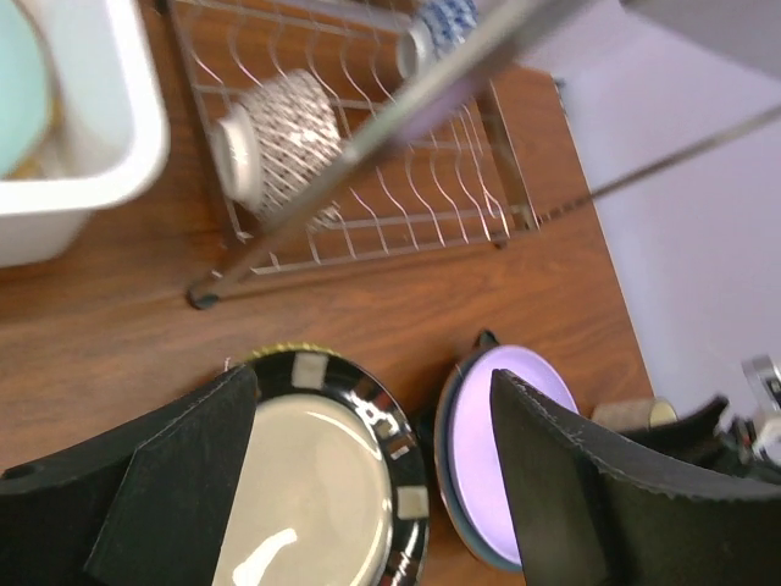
How far in front of the end effector tip, along its axis, is the lavender plate @ (472,457) in inches?
4.0 inches
Give the along-axis distance from the fingertip plane to the blue plate @ (26,84). Use inches.
7.8 inches
Is the gripper more to the left than the lavender plate @ (472,457) is?
yes
